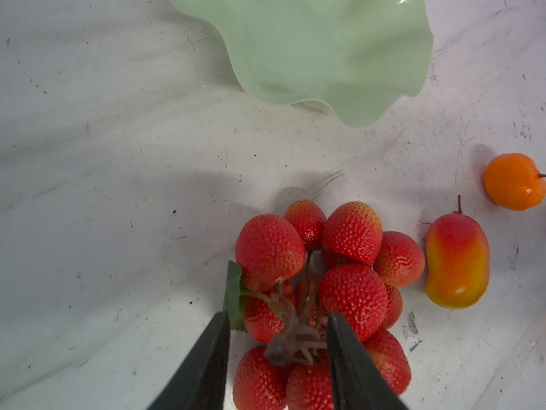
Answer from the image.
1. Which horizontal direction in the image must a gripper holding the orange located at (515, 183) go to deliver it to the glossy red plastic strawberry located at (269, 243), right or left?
left
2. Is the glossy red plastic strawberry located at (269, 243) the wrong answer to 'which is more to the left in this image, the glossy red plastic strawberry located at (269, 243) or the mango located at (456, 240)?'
no
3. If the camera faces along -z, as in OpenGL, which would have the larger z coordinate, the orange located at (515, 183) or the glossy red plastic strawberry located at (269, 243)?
the glossy red plastic strawberry
